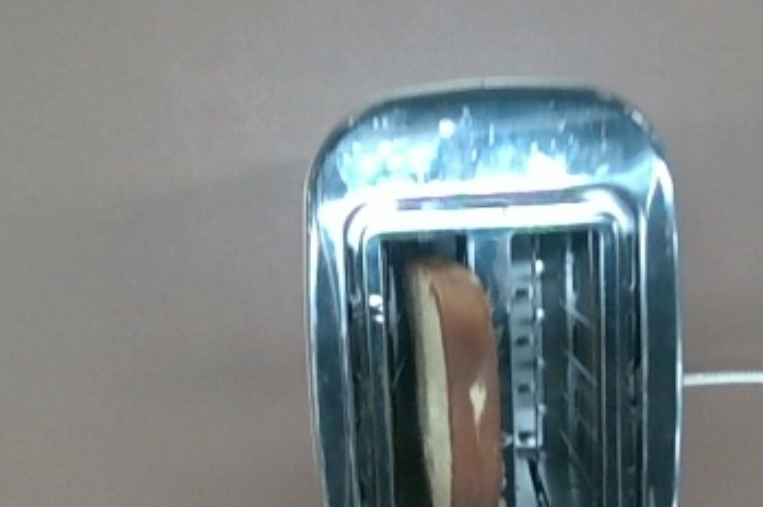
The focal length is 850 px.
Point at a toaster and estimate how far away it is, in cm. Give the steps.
Location: (490, 164)
Edges: (311, 381), (680, 372)
Apparent size = sqrt((680 - 311)**2 + (381 - 372)**2) = 369 px
Physical size ~ 15.3 cm
Depth = focal length * physical size / apparent size = 850 * 15.3 / 369 = 35.2 cm
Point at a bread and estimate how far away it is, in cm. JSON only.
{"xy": [451, 401], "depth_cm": 30.1}
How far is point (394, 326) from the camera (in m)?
0.356
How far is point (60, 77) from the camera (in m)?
0.510
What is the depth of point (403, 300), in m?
0.358
